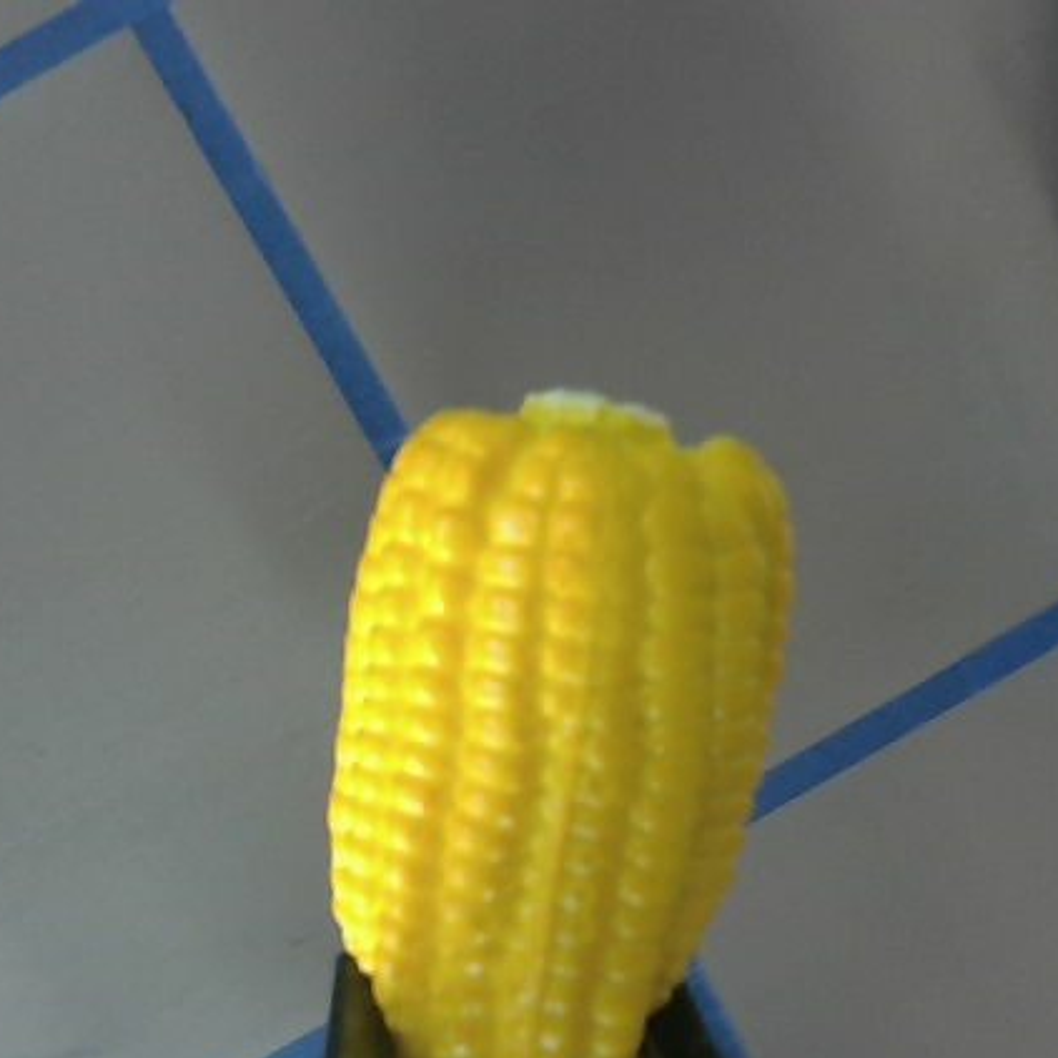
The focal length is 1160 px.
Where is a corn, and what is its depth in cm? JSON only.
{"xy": [572, 590], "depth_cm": 12.2}
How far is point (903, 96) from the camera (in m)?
0.27
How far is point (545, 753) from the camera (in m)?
0.12
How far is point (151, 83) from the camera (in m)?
0.27
